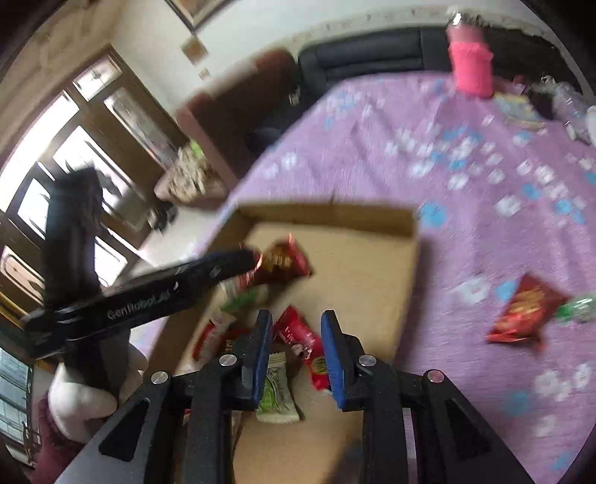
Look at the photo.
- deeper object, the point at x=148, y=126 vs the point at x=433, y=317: the point at x=148, y=126
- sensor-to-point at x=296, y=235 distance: 25.1 cm
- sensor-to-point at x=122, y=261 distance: 238.1 cm
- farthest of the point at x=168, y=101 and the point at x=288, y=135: the point at x=168, y=101
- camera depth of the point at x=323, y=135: 34.7 cm
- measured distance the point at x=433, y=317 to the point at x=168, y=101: 356.2 cm
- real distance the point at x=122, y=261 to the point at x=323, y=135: 308.7 cm
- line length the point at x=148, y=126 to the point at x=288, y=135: 302.6 cm
